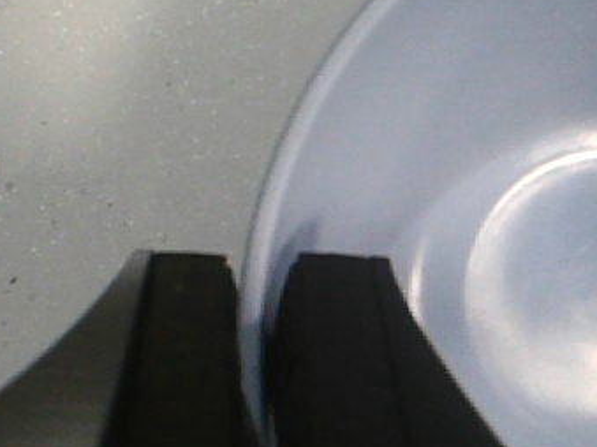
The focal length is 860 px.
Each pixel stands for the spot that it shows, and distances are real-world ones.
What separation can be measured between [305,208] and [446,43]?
3.3cm

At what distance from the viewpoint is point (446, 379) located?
92 millimetres

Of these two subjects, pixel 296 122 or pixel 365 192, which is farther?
pixel 365 192

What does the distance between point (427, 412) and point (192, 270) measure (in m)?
0.04

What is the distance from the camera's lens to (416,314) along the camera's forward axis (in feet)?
0.53

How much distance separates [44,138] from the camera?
165mm

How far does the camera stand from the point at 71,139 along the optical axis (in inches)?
6.52

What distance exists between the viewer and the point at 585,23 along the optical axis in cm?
13.8

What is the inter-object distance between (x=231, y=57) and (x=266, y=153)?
0.80 inches

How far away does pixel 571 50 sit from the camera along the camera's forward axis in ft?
0.47

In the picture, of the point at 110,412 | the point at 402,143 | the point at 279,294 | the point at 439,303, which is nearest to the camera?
the point at 110,412

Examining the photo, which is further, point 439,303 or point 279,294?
point 439,303

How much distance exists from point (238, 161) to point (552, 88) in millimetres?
59

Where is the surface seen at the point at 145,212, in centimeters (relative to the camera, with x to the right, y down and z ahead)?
(-3.0, -0.2, 16.6)

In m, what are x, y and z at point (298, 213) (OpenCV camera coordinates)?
(0.000, -0.001, 0.122)

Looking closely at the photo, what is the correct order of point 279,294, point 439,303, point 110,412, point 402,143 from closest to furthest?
1. point 110,412
2. point 279,294
3. point 402,143
4. point 439,303

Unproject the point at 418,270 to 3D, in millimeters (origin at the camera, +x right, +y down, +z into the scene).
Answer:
(22, 8, 160)

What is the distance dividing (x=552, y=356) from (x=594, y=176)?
0.03 metres

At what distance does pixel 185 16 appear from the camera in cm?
16.6

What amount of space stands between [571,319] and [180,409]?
0.10 metres

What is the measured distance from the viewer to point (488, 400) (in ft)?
0.54

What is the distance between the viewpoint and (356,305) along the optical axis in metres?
0.10

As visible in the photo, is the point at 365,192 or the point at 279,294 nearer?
the point at 279,294
